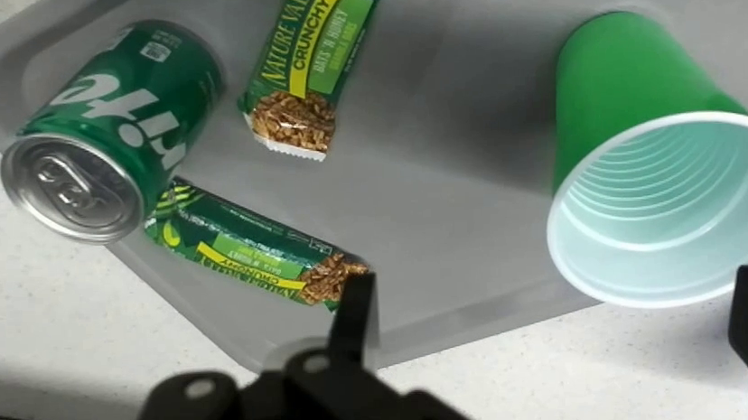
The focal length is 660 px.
With respect to the green-wrapped granola bar at (202, 227), the grey tray at (423, 195) is positioned to the right in the frame.
Pushing the grey tray at (423, 195) to the green Sprite can at (98, 150) moves it, in depth from the camera, closer
Horizontal move in the image needed to bring the green cup at (684, 189) to the green Sprite can at (98, 150): left.
Pushing the green Sprite can at (98, 150) to the green-wrapped granola bar at (202, 227) moves it, in depth from the camera, farther
The green Sprite can at (98, 150) is the target; the vertical direction the green-wrapped granola bar at (202, 227) needs to travel in the image is up.
